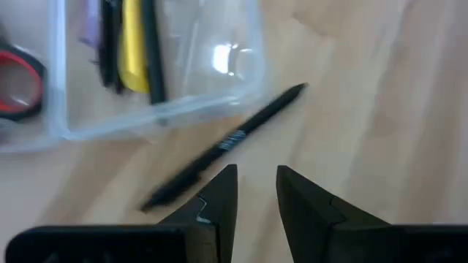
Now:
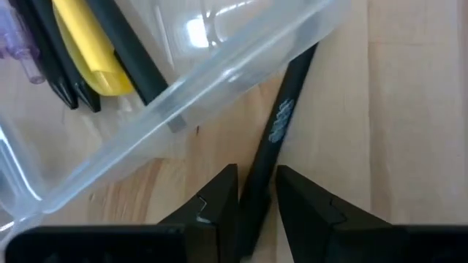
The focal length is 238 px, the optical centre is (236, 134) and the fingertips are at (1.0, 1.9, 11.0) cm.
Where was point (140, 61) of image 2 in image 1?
[159, 79]
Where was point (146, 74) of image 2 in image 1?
[159, 88]
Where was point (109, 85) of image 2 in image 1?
[134, 83]
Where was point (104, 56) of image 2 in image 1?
[138, 66]
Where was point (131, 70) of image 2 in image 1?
[151, 80]
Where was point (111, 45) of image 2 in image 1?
[146, 62]
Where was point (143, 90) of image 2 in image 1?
[153, 94]
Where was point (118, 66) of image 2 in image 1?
[144, 75]
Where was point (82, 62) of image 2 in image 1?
[124, 63]
